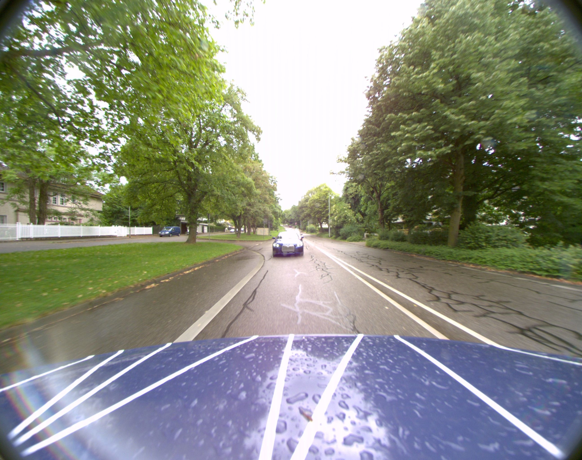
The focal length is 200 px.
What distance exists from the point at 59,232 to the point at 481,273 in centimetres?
3509

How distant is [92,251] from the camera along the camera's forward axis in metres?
11.1

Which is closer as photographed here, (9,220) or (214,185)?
(214,185)

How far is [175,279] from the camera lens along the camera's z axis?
7.59 m

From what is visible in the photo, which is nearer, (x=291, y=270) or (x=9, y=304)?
(x=9, y=304)

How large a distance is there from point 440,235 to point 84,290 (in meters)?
16.5

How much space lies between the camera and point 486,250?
935cm

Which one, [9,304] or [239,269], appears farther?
[239,269]

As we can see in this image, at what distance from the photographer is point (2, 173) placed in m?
20.9

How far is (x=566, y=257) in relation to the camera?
7264 mm

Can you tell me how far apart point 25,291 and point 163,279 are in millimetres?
2918

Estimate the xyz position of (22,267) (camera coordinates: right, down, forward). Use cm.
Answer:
(-951, 123, 720)

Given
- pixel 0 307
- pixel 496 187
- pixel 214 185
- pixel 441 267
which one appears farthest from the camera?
pixel 496 187

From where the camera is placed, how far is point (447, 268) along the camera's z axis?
398 inches

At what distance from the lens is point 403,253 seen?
43.7ft

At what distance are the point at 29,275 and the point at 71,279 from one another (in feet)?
4.20

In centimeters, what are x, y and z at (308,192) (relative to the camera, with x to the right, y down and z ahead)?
(407, -965, 5015)

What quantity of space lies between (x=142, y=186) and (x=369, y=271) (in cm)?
1512

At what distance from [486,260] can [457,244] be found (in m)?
2.94

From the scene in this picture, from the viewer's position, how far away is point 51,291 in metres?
5.08

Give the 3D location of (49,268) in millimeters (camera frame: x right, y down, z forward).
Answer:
(-8435, 1265, 7089)

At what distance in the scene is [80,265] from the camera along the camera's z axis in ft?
25.4

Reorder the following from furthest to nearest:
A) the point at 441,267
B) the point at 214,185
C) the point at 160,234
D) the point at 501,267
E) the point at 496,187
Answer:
1. the point at 160,234
2. the point at 496,187
3. the point at 214,185
4. the point at 441,267
5. the point at 501,267
